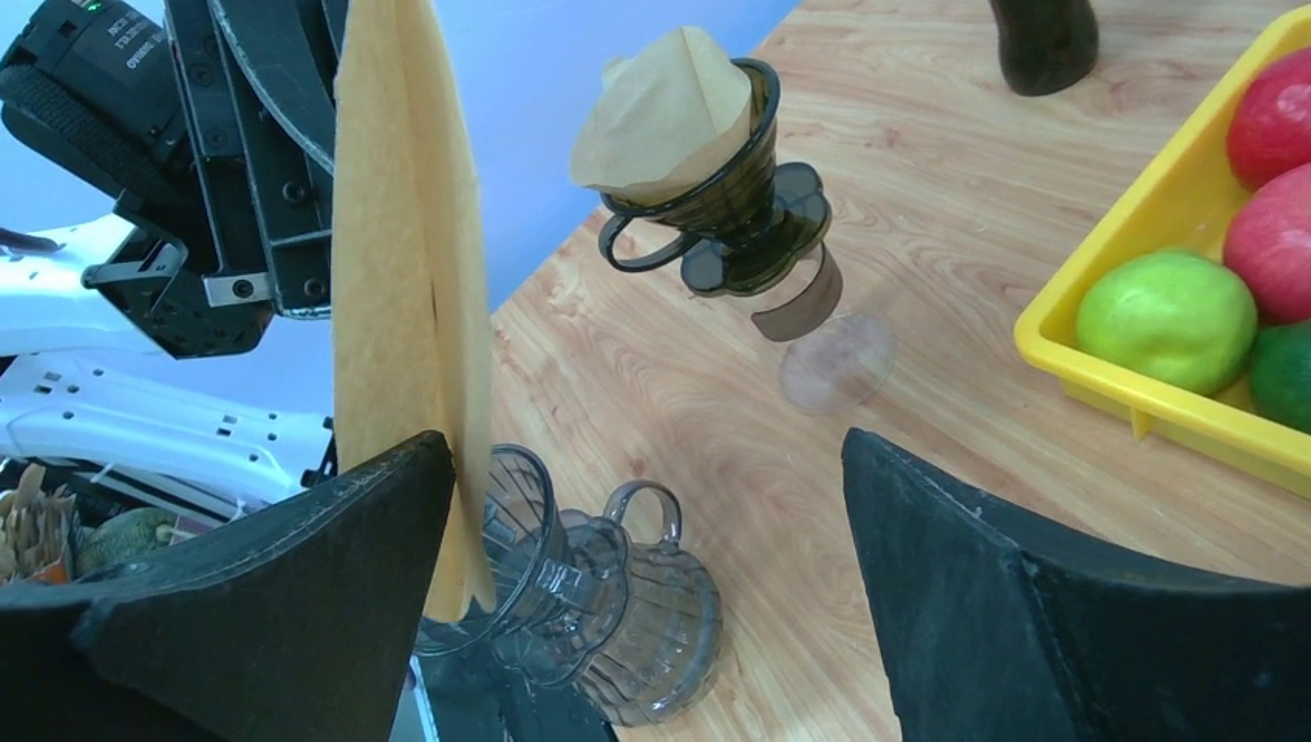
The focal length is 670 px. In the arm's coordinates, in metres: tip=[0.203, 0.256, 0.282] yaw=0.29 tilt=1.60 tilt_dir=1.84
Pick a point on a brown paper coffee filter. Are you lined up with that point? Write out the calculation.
Brown paper coffee filter: pixel (412, 323)
Where the gripper would land if lowered straight down: (931, 721)
Gap right in the image ≈ -0.027 m
Gap up in the image ≈ 0.017 m
Image right, in the arm's axes = (cos(yaw), sin(yaw)) = (cos(0.29), sin(0.29)) = (0.958, 0.286)
Image up, in the arm's axes = (-sin(yaw), cos(yaw)) = (-0.286, 0.958)
Move = gap right × image right + gap up × image up = -0.027 × (0.958, 0.286) + 0.017 × (-0.286, 0.958) = (-0.031, 0.009) m
Goal = tip + move = (0.203, 0.256) + (-0.031, 0.009) = (0.172, 0.265) m
Length of the move = √((-0.031)² + 0.009²) = 0.032 m
Lined up (within 0.02 m)? 0.032 ≥ 0.02, so no
